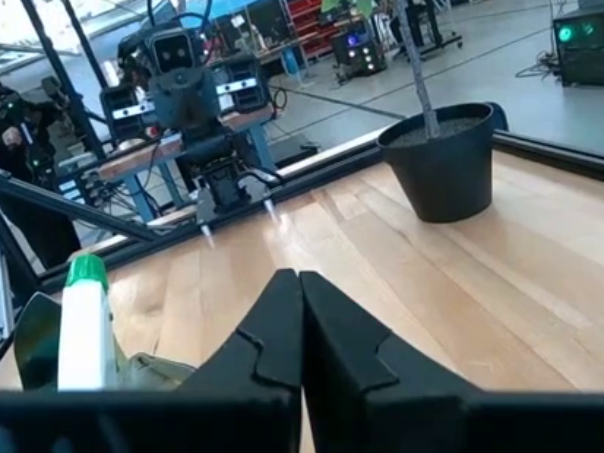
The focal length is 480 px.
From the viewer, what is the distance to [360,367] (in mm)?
66

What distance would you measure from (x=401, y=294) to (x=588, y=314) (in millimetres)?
141

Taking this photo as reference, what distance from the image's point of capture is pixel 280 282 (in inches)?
3.81

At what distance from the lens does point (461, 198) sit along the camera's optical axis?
0.505 meters

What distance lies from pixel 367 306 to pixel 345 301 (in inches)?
13.93

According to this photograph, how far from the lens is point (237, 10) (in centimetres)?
409.2

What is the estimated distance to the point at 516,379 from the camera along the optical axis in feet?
1.028

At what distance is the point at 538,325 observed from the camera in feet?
1.144

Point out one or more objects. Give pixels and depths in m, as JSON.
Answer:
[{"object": "green spray bottle", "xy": [84, 335], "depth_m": 0.158}]

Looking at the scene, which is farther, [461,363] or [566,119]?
[566,119]

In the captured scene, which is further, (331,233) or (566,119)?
(566,119)

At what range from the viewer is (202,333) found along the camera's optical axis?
48.2 centimetres

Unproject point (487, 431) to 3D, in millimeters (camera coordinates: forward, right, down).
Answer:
(37, 14, 15)

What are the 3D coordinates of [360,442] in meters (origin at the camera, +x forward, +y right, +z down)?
(0.065, 0.008, 0.029)

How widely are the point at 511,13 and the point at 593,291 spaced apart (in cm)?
517.3

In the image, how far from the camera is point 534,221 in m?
0.469

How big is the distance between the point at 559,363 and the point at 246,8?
4.368m

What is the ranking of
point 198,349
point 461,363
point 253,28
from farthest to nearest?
point 253,28 → point 198,349 → point 461,363
